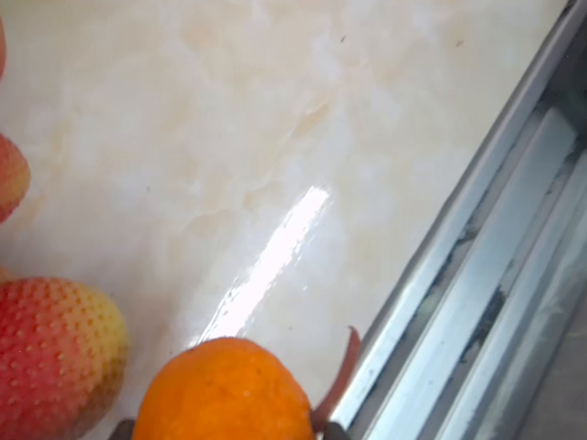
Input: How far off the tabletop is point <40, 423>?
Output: 2.0 in
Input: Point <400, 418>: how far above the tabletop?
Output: 0.0 in
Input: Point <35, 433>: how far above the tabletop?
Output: 2.0 in
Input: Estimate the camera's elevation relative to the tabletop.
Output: 6.4 in
